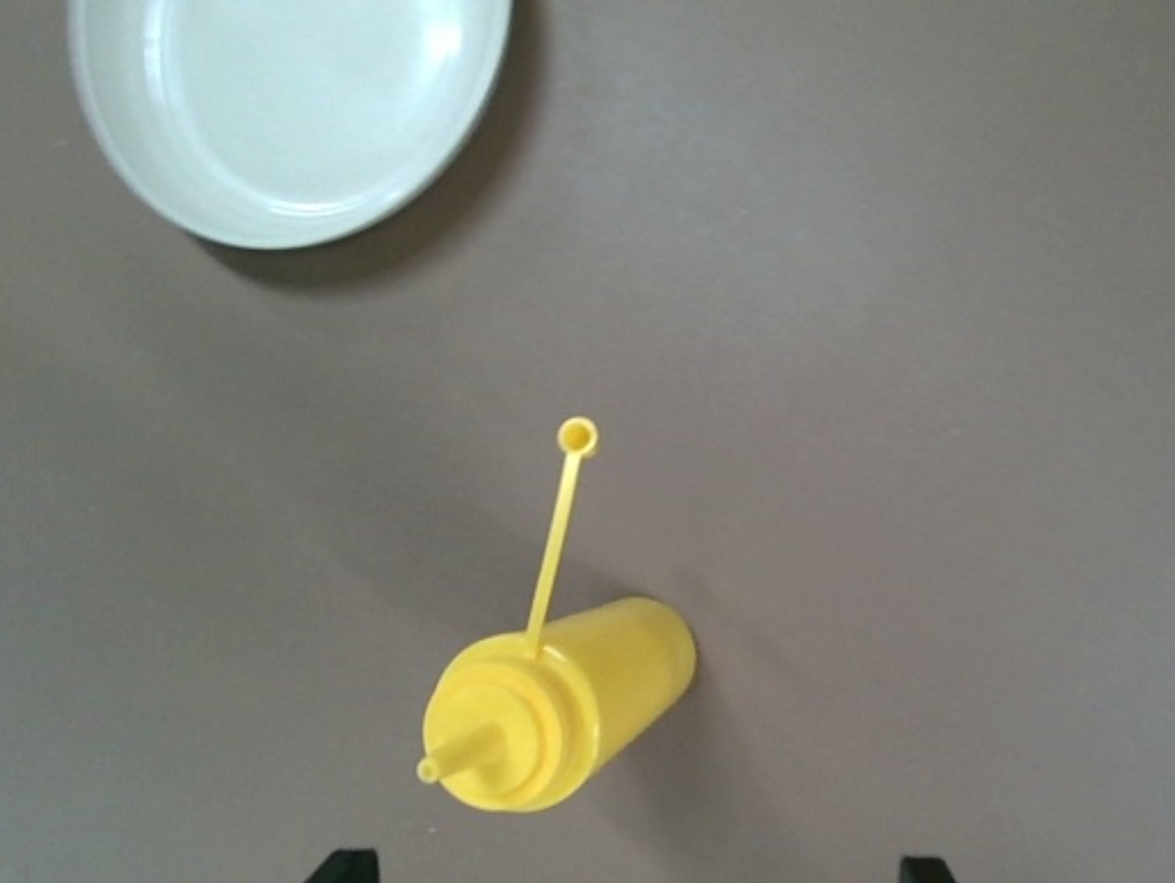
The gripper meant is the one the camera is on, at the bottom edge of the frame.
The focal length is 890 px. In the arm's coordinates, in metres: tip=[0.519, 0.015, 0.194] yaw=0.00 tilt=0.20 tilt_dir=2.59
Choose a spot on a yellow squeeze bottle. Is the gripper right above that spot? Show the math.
Yellow squeeze bottle: pixel (533, 708)
Spot straight below the gripper: (758, 695)
Offset right in the image ≈ -0.040 m
Offset up in the image ≈ 0.021 m
Image right, in the arm's axes = (cos(yaw), sin(yaw)) = (cos(0.00), sin(0.00)) = (1.000, 0.000)
Image up, in the arm's axes = (-sin(yaw), cos(yaw)) = (0.000, 1.000)
Move = offset right * image right + offset up * image up = -0.040 * (1.000, 0.000) + 0.021 * (0.000, 1.000) = (-0.040, 0.021) m
New position = tip + move = (0.519, 0.015) + (-0.040, 0.021) = (0.479, 0.036) m
Length of the move = sqrt((-0.040)^2 + 0.021^2) = 0.045 m
Lined up (within 0.02 m)? 0.045 >= 0.02, so no
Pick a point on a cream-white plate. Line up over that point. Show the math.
Cream-white plate: pixel (275, 124)
Spot straight below the gripper: (758, 695)
Offset right in the image ≈ -0.210 m
Offset up in the image ≈ 0.247 m
Image right, in the arm's axes = (cos(yaw), sin(yaw)) = (cos(0.00), sin(0.00)) = (1.000, 0.000)
Image up, in the arm's axes = (-sin(yaw), cos(yaw)) = (0.000, 1.000)
Move = offset right * image right + offset up * image up = -0.210 * (1.000, 0.000) + 0.247 * (0.000, 1.000) = (-0.210, 0.247) m
New position = tip + move = (0.519, 0.015) + (-0.210, 0.247) = (0.309, 0.262) m
Length of the move = sqrt((-0.210)^2 + 0.247^2) = 0.324 m
Already lined up (within 0.02 m)? 0.324 >= 0.02, so no
